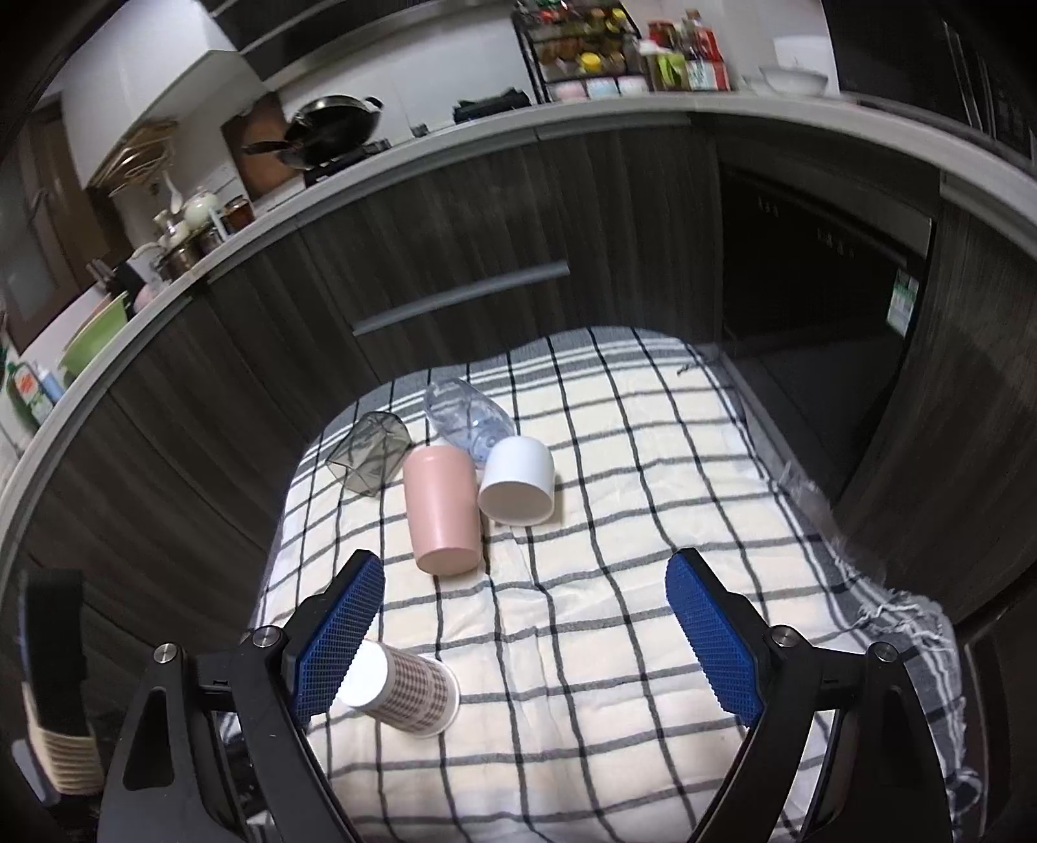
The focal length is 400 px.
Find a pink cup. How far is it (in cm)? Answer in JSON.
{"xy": [441, 493], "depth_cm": 34.4}
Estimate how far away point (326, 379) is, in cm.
106.8
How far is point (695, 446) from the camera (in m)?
0.38
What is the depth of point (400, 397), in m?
0.57
